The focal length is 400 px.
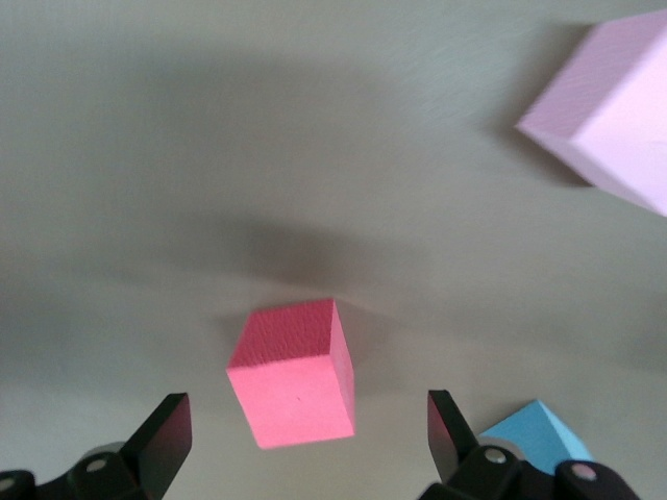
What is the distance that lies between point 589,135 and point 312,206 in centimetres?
14.6

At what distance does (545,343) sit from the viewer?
0.28 m

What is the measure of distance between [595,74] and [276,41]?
6.11 inches

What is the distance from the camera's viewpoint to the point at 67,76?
0.22 metres

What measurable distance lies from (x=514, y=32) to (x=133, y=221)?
0.24 metres

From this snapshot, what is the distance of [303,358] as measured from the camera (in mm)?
221

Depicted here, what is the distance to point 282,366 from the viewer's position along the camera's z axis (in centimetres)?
22.3

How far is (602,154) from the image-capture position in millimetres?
176

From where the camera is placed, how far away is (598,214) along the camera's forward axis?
0.791 feet

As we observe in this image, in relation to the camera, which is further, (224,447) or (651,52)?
(224,447)

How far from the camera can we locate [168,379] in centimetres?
30.1

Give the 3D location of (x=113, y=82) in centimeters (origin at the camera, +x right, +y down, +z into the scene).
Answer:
(-12.4, -9.4, 22.2)

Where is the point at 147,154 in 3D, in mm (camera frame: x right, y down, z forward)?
(-111, -57, 237)

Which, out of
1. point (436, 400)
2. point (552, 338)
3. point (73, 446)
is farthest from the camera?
point (73, 446)

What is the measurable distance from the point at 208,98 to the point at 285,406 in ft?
0.59

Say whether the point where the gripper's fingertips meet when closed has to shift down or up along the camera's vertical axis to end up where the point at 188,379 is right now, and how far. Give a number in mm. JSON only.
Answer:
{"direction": "down", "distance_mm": 36}

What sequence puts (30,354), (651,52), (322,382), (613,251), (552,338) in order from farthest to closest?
(30,354) → (552,338) → (613,251) → (322,382) → (651,52)

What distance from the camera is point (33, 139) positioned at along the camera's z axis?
0.771ft

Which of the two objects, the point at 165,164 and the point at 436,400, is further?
the point at 165,164

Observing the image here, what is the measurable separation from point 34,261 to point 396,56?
0.864 ft

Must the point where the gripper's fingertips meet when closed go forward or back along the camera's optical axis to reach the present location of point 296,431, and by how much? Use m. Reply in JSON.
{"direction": "forward", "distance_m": 0.077}

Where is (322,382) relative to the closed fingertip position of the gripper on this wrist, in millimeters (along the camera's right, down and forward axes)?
(3, 14, 61)

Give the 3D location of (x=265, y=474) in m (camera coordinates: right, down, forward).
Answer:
(-0.060, 0.188, 0.337)

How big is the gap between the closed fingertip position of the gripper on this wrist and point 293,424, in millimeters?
87

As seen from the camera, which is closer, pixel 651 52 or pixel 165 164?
pixel 651 52

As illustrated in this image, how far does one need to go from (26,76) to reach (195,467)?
1.003 feet

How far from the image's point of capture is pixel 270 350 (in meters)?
0.23
